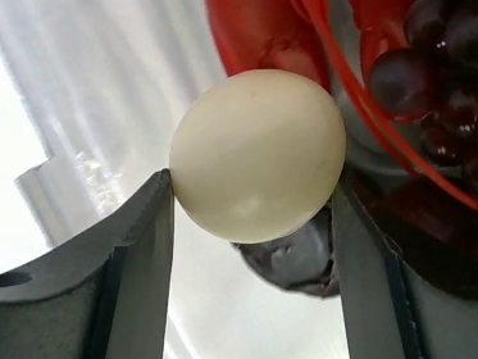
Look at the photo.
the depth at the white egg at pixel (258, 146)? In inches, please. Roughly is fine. 5 inches
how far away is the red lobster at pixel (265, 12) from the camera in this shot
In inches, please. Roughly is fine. 7 inches
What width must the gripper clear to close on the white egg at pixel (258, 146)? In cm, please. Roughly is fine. 5 centimeters
